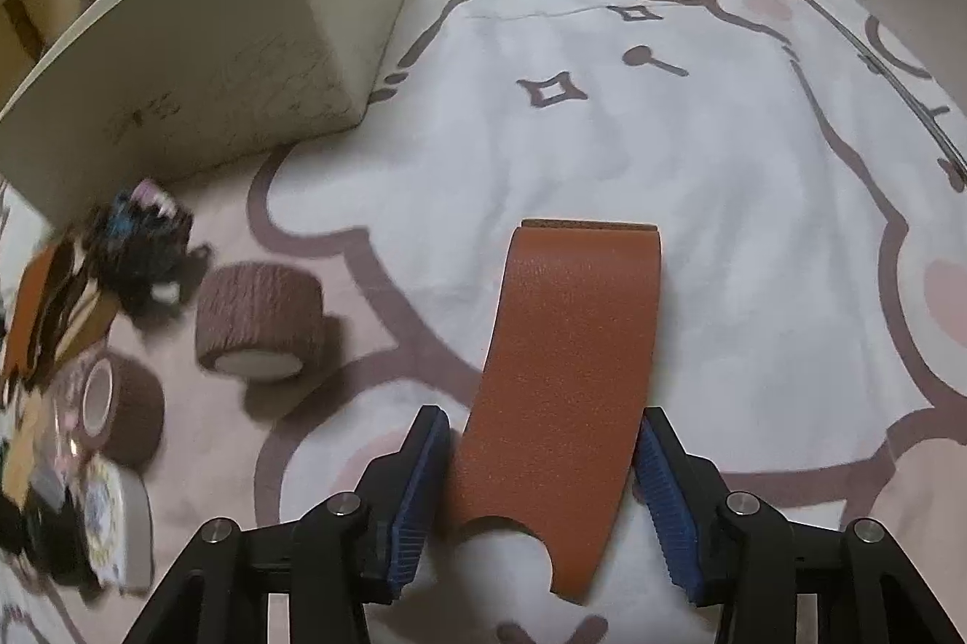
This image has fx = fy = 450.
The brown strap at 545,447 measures 4.2 cm across.
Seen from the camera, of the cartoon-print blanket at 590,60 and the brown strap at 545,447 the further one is the cartoon-print blanket.
